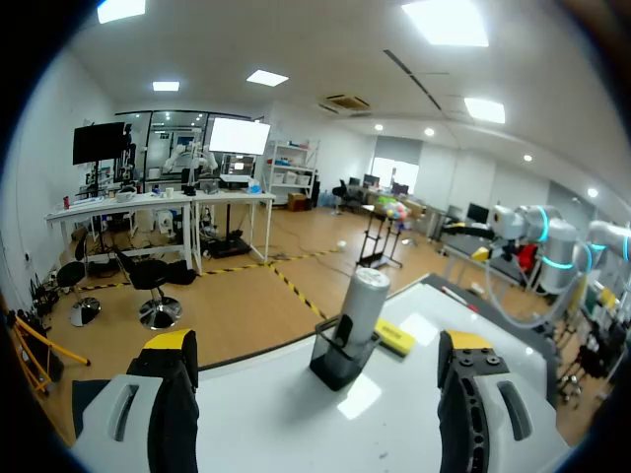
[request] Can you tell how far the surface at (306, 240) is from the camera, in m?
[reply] Its depth is about 3.066 metres.
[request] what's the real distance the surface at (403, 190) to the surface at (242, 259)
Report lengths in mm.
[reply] Just about 4182 millimetres.
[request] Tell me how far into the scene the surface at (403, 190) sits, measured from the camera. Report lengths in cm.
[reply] About 478.1 centimetres.
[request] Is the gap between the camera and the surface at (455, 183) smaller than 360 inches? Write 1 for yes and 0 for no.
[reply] 1
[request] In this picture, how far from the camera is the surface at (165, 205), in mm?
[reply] Its depth is about 1309 millimetres.
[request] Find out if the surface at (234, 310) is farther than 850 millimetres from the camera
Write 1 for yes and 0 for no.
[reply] 1
